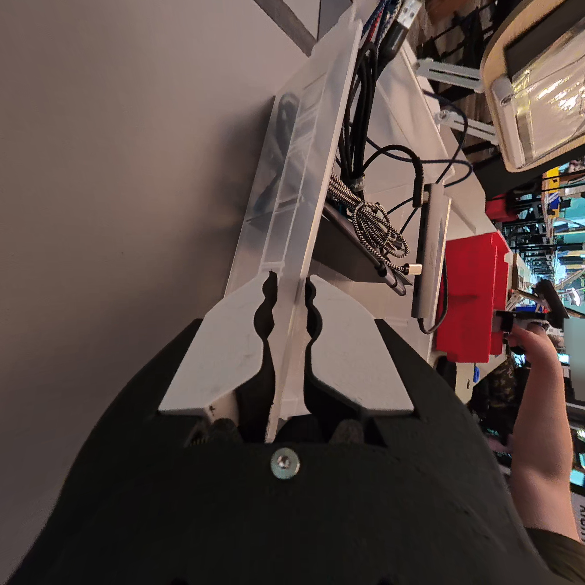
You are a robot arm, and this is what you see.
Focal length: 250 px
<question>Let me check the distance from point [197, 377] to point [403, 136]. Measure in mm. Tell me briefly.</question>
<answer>My estimate is 319 millimetres.</answer>
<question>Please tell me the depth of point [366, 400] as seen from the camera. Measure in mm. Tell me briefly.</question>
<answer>About 66 millimetres from the camera.</answer>
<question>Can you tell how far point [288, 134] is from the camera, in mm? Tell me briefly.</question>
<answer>186 millimetres.</answer>
